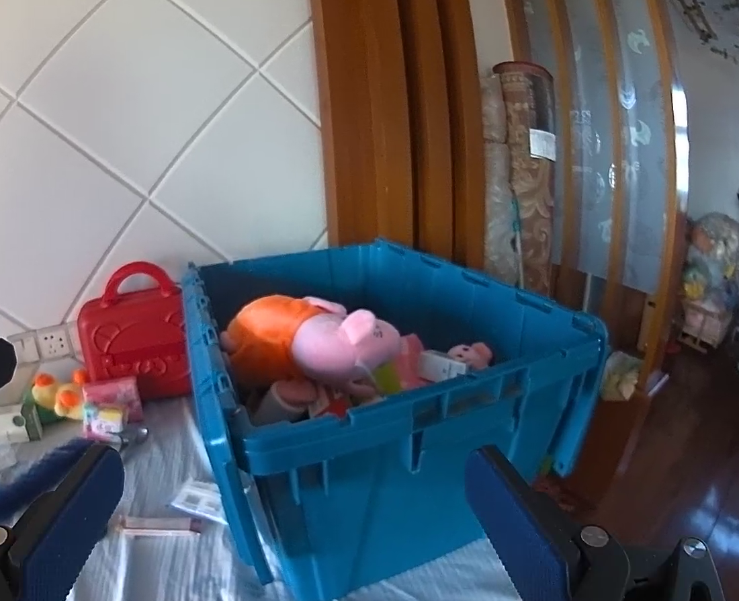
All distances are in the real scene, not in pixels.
the spot at pixel 544,239 / the spot at pixel 592,178 distance: 0.34 m
the blue feather at 27,483 vs the spot at pixel 592,178 nearer: the blue feather at 27,483
the yellow plush toy at 54,395 camera depth: 0.65 m
range to the spot at pixel 563,386: 0.40 m
